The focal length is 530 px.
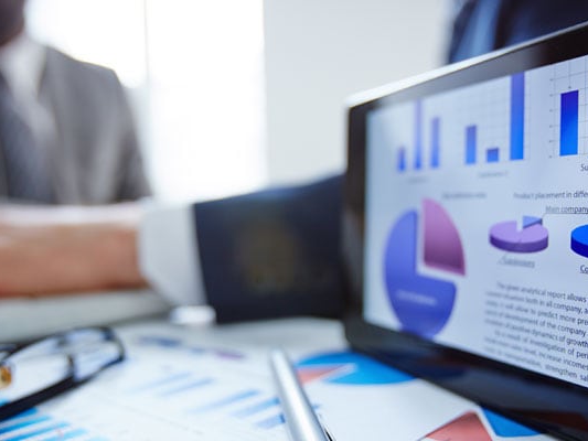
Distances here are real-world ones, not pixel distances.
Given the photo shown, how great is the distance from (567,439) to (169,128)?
2398 mm

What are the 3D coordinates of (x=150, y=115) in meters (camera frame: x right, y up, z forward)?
(-0.68, 0.50, 2.48)

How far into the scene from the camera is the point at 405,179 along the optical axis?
12.6 inches

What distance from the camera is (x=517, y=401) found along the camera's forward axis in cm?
25

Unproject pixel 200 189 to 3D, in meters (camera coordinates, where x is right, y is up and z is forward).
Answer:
(-0.42, 0.14, 2.34)

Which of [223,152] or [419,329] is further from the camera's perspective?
[223,152]

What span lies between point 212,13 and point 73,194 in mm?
1185

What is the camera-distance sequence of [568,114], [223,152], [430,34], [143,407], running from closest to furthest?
1. [568,114]
2. [143,407]
3. [430,34]
4. [223,152]

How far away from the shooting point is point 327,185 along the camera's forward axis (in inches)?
17.9

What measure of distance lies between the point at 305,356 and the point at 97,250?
0.26 metres

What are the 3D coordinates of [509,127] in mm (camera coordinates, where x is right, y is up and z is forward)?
(99, 43, 255)

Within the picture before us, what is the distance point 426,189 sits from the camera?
12.0 inches

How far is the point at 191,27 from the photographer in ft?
7.49

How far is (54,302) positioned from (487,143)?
0.38 m

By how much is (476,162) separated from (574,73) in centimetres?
6

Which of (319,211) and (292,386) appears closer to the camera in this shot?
(292,386)

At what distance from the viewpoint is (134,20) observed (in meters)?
2.40

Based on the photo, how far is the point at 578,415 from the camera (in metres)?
0.22

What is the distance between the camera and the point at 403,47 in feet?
4.48

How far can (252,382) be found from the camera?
33cm

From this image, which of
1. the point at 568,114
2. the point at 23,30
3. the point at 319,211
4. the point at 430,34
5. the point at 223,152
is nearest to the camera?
the point at 568,114

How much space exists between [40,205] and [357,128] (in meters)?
0.95

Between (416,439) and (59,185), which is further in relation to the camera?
(59,185)
